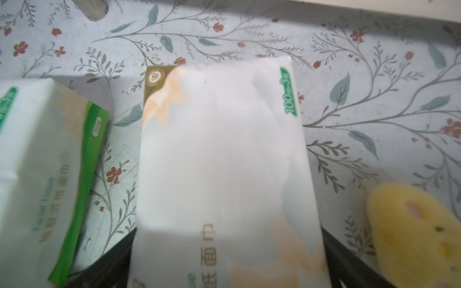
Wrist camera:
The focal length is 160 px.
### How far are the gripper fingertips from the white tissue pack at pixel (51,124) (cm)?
roughly 12.7 centimeters

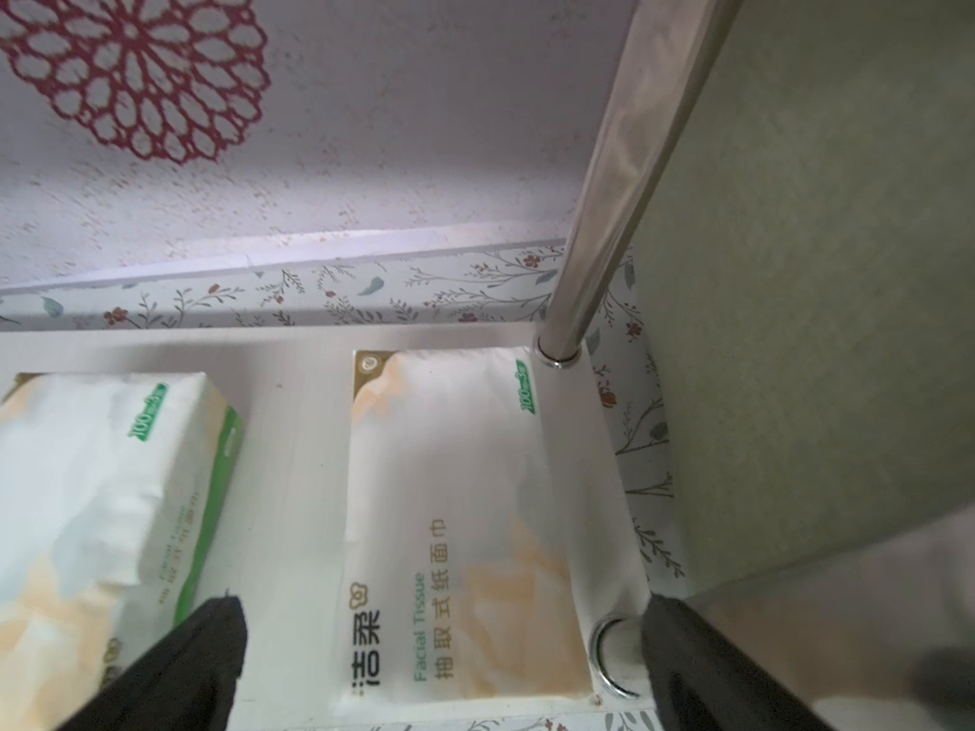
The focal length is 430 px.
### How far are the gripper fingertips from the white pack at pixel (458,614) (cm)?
roughly 5.8 centimeters

